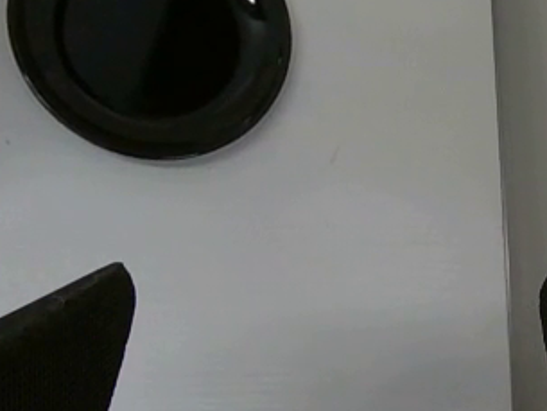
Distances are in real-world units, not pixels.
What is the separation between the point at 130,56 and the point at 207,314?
0.480 feet

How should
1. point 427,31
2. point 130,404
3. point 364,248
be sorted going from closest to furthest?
point 130,404
point 364,248
point 427,31

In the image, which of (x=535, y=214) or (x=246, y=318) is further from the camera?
(x=535, y=214)

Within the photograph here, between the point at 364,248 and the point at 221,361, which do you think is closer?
the point at 221,361

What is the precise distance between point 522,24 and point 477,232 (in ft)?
0.489

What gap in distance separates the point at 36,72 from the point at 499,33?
29.7cm

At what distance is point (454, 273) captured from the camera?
0.437m

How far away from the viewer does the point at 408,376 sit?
16.53 inches

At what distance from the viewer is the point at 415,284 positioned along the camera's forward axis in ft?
1.405

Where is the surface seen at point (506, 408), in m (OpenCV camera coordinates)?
(0.148, 0.129, 0.435)

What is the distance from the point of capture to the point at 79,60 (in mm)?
384

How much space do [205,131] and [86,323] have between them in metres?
0.267

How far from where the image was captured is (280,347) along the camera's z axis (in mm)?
402

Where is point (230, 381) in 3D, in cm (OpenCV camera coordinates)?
(-2.2, 9.6, 39.3)

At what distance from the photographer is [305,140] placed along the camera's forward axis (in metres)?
0.421

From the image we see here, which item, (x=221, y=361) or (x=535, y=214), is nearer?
(x=221, y=361)

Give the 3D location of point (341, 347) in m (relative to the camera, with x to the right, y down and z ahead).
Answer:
(0.040, 0.083, 0.412)

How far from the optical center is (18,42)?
37.0 cm

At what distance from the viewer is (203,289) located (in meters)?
0.395

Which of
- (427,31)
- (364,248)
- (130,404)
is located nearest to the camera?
(130,404)

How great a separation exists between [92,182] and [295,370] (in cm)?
15.2

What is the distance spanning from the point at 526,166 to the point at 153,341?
0.262 m

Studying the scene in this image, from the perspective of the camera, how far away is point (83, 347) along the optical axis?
5.06 inches
